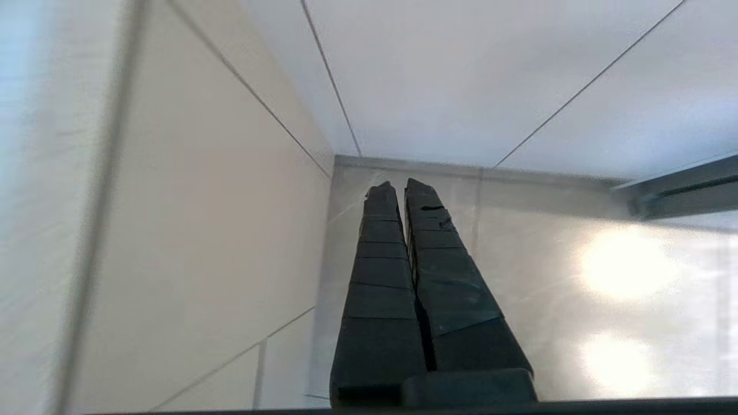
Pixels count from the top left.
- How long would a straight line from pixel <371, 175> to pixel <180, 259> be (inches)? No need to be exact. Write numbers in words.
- twenty-five inches
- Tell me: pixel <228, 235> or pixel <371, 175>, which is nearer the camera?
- pixel <228, 235>
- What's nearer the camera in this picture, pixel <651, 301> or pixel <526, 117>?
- pixel <526, 117>
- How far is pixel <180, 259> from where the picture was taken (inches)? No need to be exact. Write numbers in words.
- thirteen inches
